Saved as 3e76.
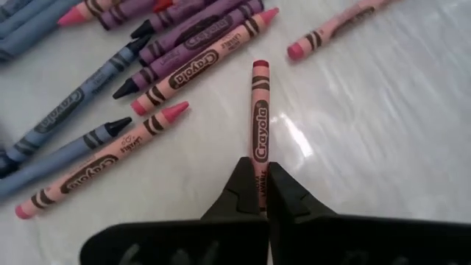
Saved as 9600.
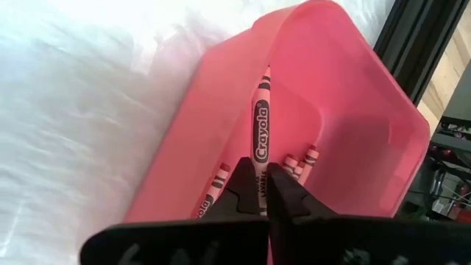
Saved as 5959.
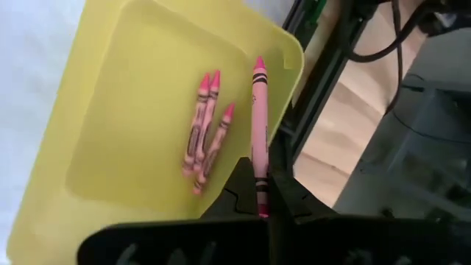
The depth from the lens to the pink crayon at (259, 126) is 10.6 centimeters.
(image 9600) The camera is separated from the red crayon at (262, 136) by 9.9 centimeters.
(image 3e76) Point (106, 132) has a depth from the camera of 10.5 centimeters.
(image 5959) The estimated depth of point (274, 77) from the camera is 18.3 centimeters.
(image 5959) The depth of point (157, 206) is 21.8 centimeters.
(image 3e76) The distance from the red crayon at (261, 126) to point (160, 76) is 5.4 centimeters.
